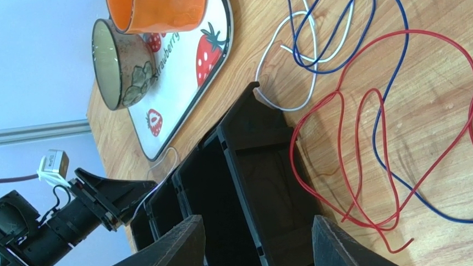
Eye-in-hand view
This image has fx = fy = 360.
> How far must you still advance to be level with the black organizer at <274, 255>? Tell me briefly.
Around 5 cm forward.
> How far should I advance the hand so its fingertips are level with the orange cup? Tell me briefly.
28 cm.
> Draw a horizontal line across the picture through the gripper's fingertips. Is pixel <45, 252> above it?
No.
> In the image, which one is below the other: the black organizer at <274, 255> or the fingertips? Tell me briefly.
The black organizer at <274, 255> appears below the fingertips in the image.
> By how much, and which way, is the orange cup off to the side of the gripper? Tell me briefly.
About 11 cm left, I think.
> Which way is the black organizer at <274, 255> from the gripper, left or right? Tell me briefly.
Right, I think.
